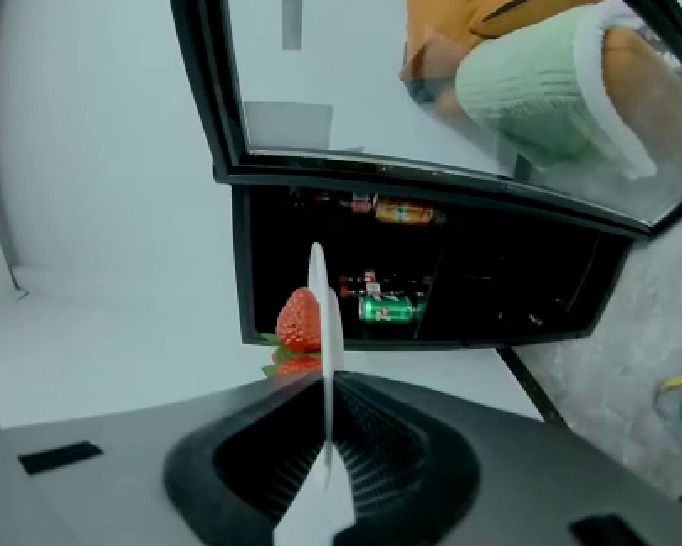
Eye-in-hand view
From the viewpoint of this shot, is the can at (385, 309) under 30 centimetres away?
no

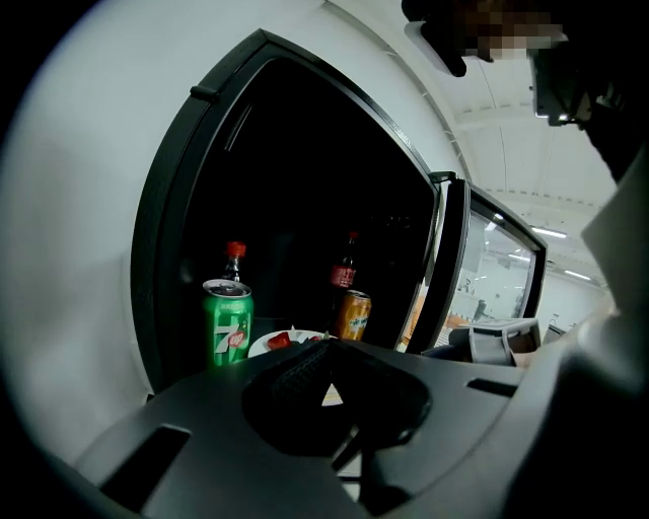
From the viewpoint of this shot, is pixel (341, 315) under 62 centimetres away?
yes

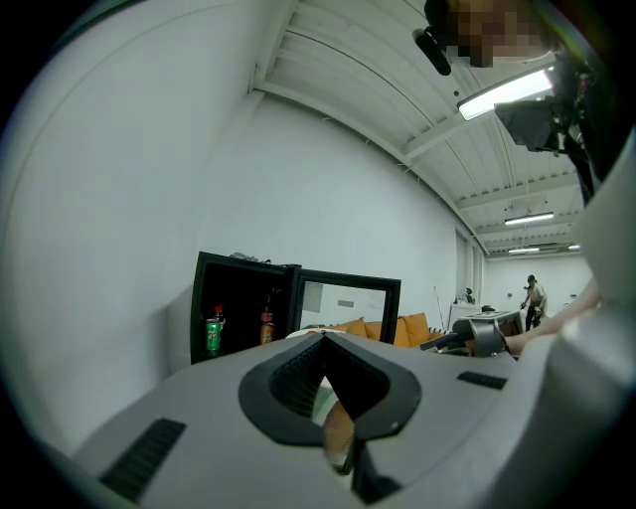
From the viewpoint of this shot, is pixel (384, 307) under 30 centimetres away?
no

